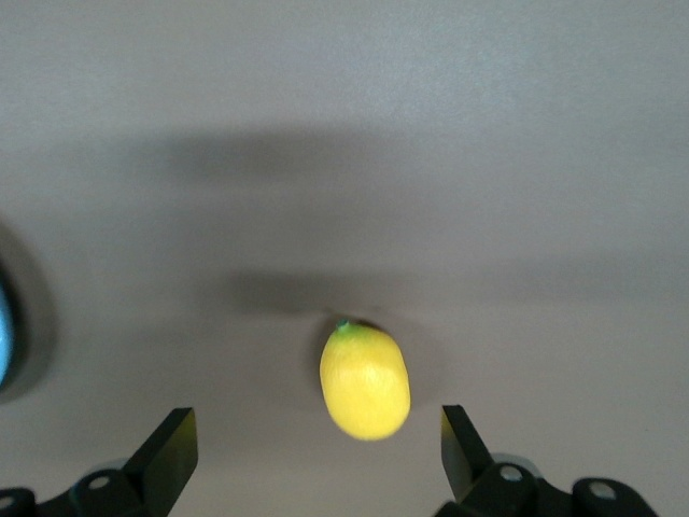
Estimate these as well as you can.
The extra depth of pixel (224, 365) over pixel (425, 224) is 4.4 cm.
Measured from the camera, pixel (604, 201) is 27.6 cm away.
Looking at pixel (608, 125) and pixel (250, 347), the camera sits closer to pixel (608, 125).
